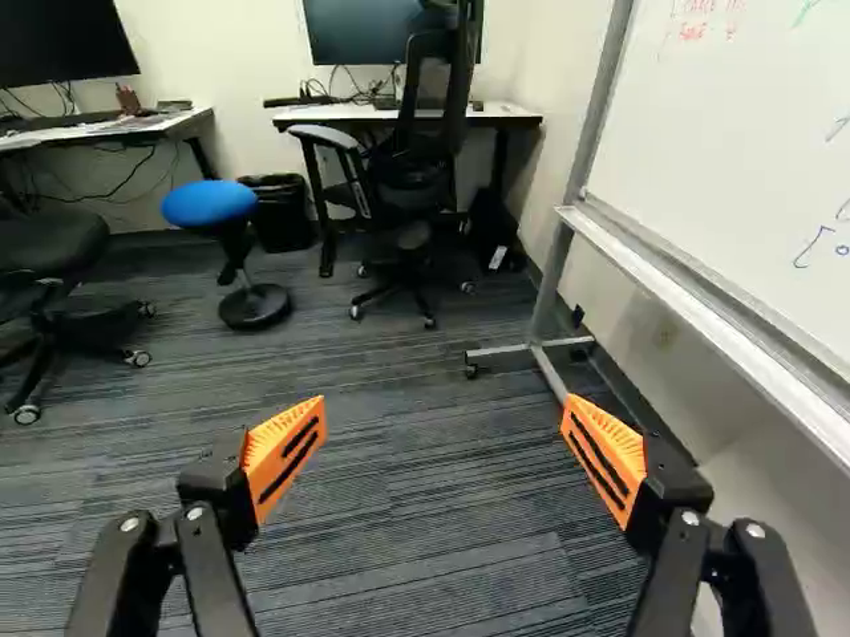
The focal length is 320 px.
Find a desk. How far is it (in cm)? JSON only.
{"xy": [511, 112], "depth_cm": 161.2}
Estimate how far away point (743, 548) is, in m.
0.093
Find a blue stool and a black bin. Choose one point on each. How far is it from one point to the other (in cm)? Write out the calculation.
Blue stool: pixel (210, 205), depth ~ 108.9 cm
Black bin: pixel (280, 214), depth ~ 186.2 cm
Offset in the image plane ~ 28.9 cm
Depth offset = 186.2 - 108.9 = 77.3 cm
Straight-line distance = sqrt(offset in the image plane**2 + depth offset**2) = sqrt(28.9**2 + 77.3**2) = 82.5 cm
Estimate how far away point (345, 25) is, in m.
1.336
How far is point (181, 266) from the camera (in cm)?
187.9
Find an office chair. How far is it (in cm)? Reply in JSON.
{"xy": [413, 186], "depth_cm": 122.0}
